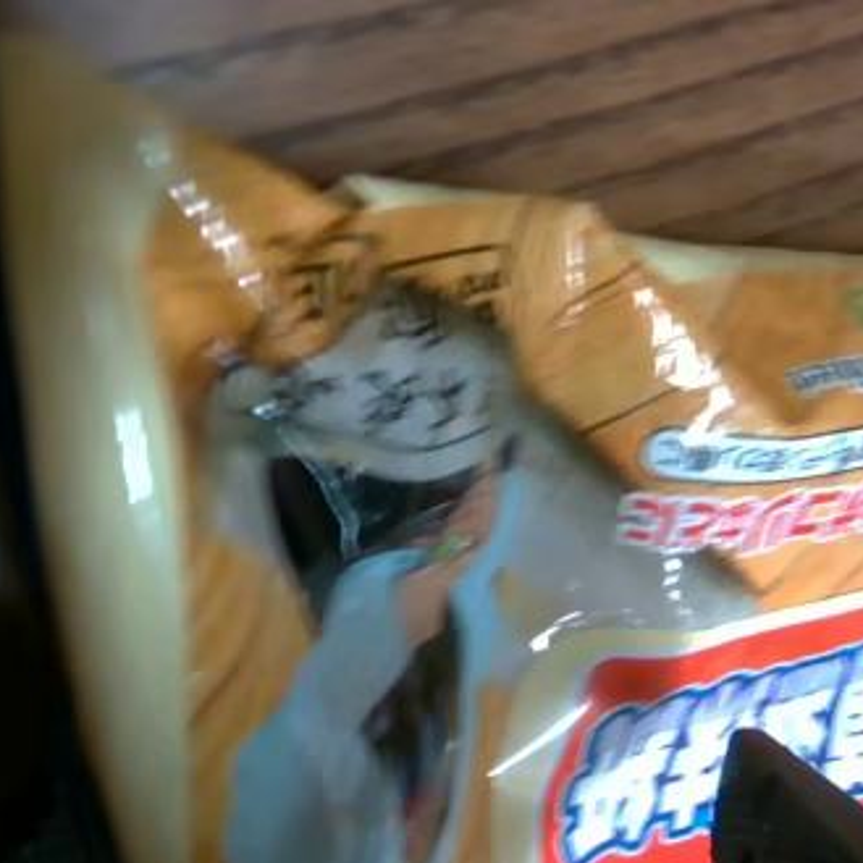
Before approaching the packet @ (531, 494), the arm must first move 1.3 centimetres to the right and 3.4 centimetres up.
